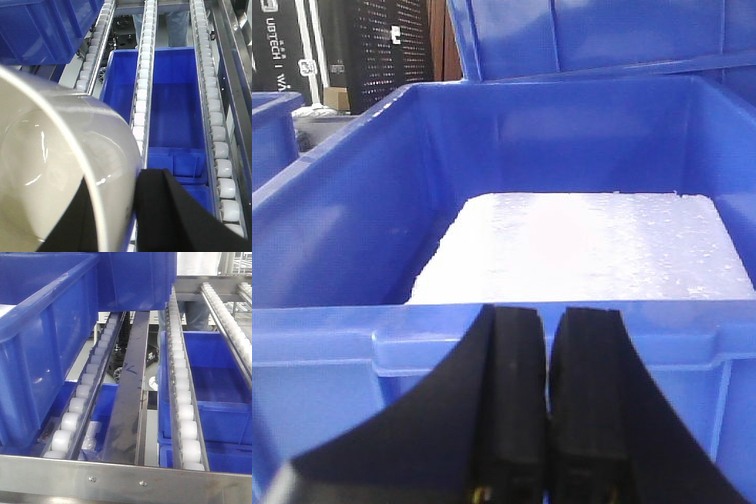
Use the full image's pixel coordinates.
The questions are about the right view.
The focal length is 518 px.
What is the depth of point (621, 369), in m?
0.10
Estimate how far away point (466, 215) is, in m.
0.50
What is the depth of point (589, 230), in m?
0.45
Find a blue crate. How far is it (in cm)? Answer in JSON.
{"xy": [672, 342], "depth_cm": 17.6}
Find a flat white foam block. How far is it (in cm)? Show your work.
Pixel: (583, 245)
Edge pixels: (437, 249), (733, 244)
Size in the image = sqrt((733 - 437)^2 + (249 - 244)^2) = 296 px
Physical size ≈ 23.8 cm
Depth = focal length * physical size / size in the image = 518 * 23.8 / 296 = 41.6 cm
